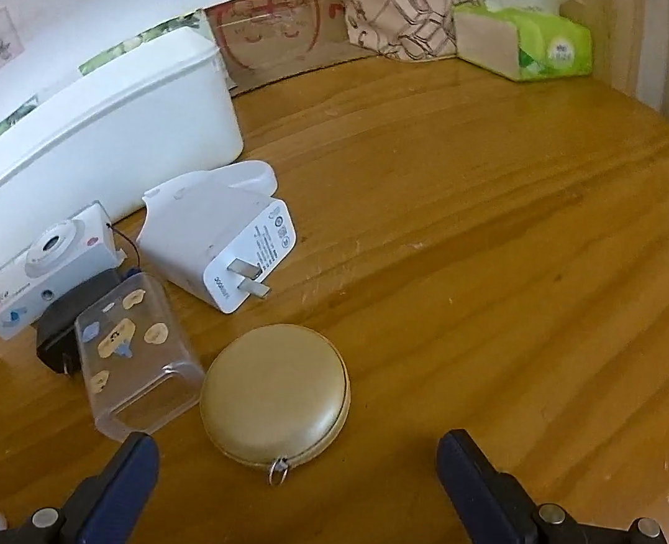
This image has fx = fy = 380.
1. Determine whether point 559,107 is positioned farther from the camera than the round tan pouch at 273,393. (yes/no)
Yes
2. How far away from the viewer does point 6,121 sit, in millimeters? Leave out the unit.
308
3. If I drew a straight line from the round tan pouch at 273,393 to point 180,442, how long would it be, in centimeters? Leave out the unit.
4.8
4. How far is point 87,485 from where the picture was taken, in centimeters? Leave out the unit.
6.8
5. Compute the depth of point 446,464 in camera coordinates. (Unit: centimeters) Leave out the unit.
9.9
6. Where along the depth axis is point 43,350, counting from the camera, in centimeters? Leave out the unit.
14.5
